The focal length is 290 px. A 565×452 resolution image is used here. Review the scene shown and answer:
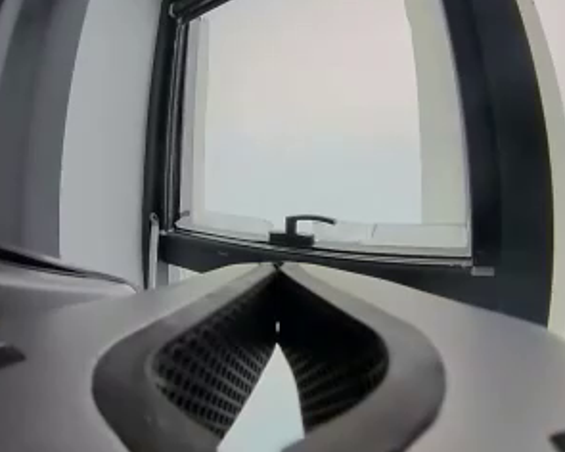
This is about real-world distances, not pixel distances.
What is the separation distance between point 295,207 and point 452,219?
1.122ft

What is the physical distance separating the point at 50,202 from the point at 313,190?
723 millimetres

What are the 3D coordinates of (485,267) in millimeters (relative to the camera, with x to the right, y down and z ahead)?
(324, 85, 434)

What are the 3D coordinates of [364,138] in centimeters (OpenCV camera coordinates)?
(17.4, -17.5, 57.3)

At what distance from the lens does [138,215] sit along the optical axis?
84.7cm

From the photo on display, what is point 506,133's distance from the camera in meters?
0.359

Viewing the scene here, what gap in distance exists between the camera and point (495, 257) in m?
0.420

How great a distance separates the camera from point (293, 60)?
624 mm

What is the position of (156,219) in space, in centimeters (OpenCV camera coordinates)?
(-37.4, -0.6, 84.5)

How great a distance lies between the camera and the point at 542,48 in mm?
335

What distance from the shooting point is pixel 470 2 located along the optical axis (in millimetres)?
335

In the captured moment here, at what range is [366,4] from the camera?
0.498m

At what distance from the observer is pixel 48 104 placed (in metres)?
0.749

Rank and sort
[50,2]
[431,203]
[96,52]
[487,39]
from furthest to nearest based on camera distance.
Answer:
[50,2] > [96,52] > [431,203] > [487,39]

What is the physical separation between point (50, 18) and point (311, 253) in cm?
147.7

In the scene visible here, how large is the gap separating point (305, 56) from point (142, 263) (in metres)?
0.767

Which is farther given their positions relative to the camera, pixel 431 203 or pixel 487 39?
pixel 431 203

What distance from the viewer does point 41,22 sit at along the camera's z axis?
0.971 m

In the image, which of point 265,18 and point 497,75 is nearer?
point 497,75

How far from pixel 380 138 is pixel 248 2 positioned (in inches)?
22.17

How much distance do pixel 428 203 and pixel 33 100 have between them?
1.492 metres

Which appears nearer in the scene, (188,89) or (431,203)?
(431,203)

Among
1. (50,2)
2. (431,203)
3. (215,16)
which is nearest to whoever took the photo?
(431,203)
